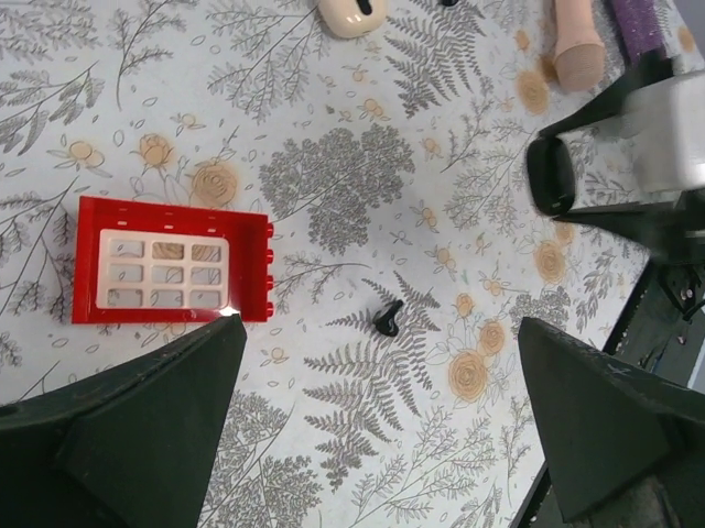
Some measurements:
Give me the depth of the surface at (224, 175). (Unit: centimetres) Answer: It's 31.2 cm away.
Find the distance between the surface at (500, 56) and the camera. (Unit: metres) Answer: 0.451 m, roughly.
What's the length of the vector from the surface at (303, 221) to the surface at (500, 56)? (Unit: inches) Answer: I get 10.8 in.
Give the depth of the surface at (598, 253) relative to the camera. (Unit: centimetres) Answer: I'd estimate 47.7 cm.
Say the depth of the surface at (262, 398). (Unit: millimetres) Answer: Its depth is about 301 mm.
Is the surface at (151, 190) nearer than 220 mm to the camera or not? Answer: Nope.
